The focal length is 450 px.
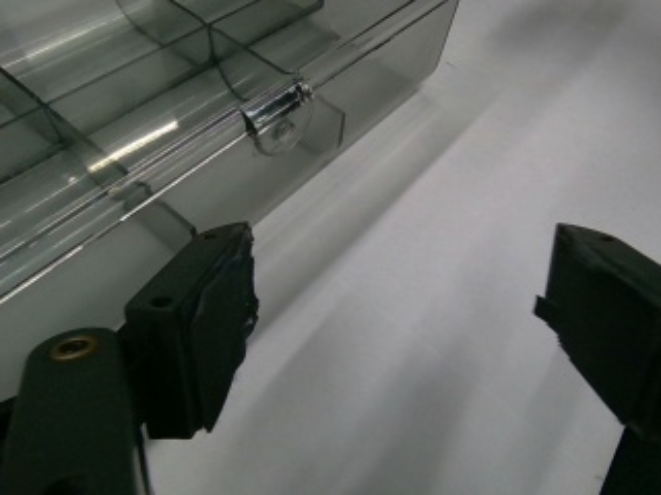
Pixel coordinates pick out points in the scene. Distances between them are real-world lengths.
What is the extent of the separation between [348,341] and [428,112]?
105 mm

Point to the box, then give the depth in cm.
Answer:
(141, 114), 16.1 cm

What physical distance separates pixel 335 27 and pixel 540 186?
0.115m

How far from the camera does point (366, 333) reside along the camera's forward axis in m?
0.129

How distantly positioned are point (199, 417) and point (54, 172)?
0.111 m

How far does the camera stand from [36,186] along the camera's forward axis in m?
0.144

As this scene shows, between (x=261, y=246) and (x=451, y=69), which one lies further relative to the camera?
(x=451, y=69)

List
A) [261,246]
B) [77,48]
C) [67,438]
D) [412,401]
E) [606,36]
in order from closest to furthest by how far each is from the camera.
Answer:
1. [67,438]
2. [412,401]
3. [261,246]
4. [77,48]
5. [606,36]

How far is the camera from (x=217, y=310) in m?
0.079

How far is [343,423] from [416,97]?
134 mm

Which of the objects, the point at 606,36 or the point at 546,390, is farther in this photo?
the point at 606,36

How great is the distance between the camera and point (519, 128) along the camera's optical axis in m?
0.181

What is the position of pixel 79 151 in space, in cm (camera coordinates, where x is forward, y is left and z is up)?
(14.1, 7.5, 2.9)

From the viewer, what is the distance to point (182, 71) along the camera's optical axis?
6.73 inches

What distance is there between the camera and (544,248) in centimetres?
14.9

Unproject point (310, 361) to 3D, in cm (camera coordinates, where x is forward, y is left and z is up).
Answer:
(12.4, 0.5, -3.1)

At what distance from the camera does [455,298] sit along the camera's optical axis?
0.137 meters

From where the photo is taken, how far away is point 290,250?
0.467 ft
